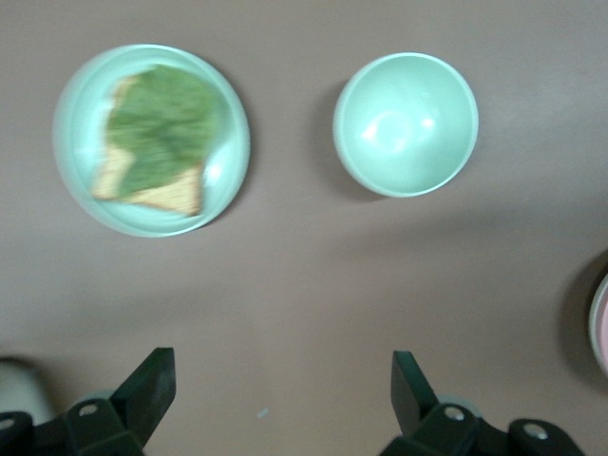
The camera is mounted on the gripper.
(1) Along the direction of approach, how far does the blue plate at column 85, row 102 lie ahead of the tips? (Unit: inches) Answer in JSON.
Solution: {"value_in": 9.6}
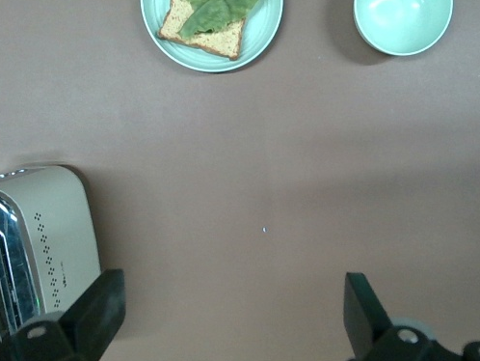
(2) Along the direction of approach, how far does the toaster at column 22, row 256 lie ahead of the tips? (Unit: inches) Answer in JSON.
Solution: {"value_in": 8.8}
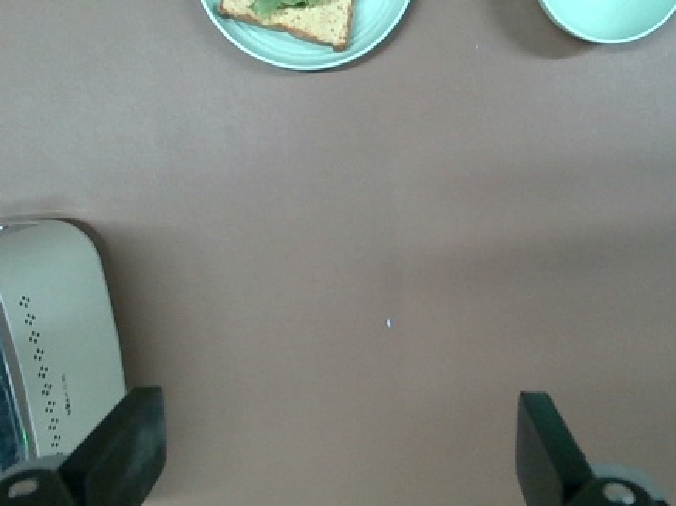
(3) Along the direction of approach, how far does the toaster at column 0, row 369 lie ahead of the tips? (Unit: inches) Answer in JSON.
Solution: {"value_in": 8.9}
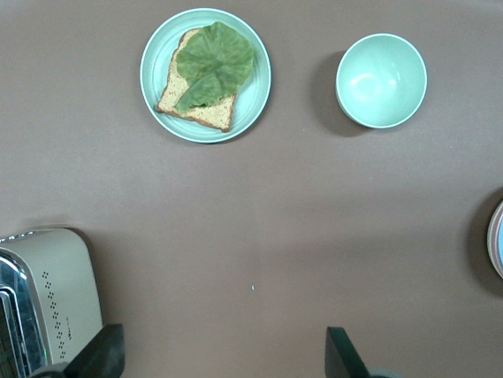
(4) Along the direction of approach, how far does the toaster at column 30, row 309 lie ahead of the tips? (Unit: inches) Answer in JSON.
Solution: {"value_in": 8.9}
